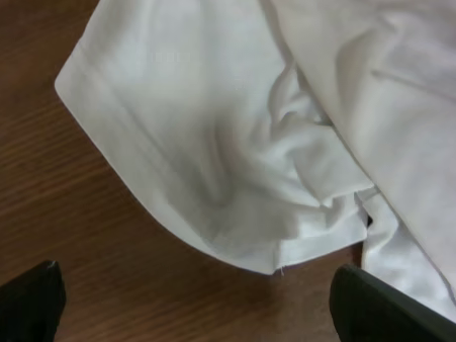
<question>Across and up/down, how far is the white fabric near 212,62 from where the TCP is pointing in cm?</question>
<answer>0.6 cm to the right, 5.1 cm up</answer>
<question>How far forward must the end effector still travel before its fingertips draw even with the white fabric near 212,62 in cm?</question>
<answer>7.0 cm</answer>
